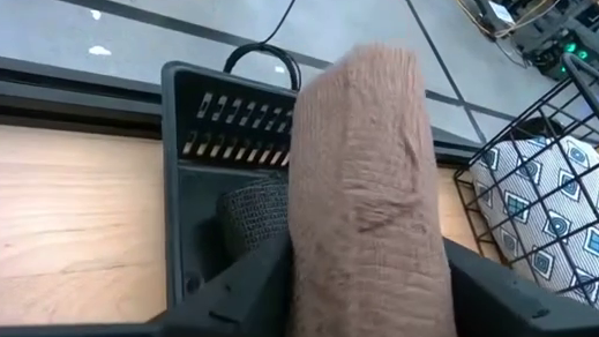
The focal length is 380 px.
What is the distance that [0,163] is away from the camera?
149 millimetres

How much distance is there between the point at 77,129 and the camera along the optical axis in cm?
17.0

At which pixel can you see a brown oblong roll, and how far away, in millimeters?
(367,195), 79 millimeters

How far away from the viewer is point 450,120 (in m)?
2.246

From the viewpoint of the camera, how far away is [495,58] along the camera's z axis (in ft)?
11.199

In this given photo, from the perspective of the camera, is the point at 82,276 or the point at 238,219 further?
the point at 238,219

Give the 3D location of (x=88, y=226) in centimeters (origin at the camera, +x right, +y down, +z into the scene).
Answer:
(-8.4, 2.3, 15.2)

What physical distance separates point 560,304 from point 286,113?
5.68 inches

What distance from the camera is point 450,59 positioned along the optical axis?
2.781 meters

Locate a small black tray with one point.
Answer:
[195, 230]

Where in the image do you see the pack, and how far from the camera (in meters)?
[570,224], 0.247 meters

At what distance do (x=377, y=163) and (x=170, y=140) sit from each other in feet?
0.270

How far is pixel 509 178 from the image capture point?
0.268 metres

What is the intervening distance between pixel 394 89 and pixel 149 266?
4.85 inches

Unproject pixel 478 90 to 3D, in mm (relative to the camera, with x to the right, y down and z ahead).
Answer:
(1343, -584, 2738)

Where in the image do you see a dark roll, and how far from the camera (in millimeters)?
[253, 214], 168 millimeters

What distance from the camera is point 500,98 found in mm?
2902

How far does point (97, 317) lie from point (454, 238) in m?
0.236

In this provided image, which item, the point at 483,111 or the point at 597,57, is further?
the point at 597,57

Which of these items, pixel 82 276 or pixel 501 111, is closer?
pixel 82 276

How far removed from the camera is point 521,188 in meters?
0.263
